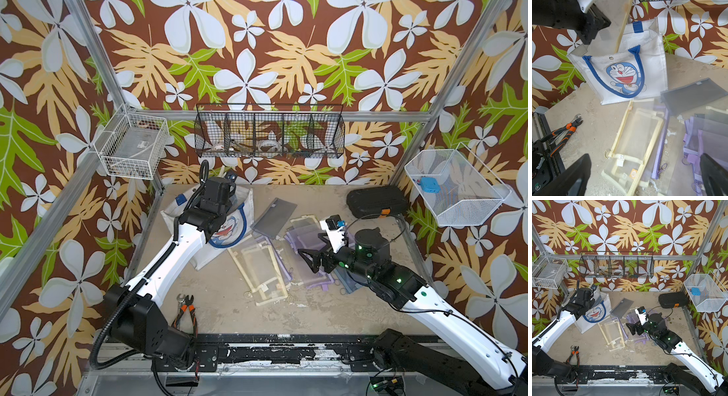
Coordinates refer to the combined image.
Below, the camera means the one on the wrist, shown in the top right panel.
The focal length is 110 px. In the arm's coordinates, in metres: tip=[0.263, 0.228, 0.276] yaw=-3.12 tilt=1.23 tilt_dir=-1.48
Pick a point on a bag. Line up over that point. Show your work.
Bag: pixel (641, 50)
Spot straight below the gripper: (665, 193)
Error right in the image ≈ -0.019 m
Error up in the image ≈ 0.279 m
Image right, in the arm's axes = (cos(yaw), sin(yaw)) = (cos(-3.12), sin(-3.12)) = (-1.000, -0.022)
Image up, in the arm's axes = (-sin(yaw), cos(yaw)) = (0.022, -1.000)
Move = error right × image right + error up × image up = -0.019 × (-1.000, -0.022) + 0.279 × (0.022, -1.000) = (0.025, -0.279) m
Goal = tip + move = (0.263, 0.228) + (0.025, -0.279) = (0.288, -0.051) m
Distance to move = √(0.025² + (-0.279)²) = 0.280 m
Lined up before the move (within 0.02 m)? 0.280 ≥ 0.02, so no
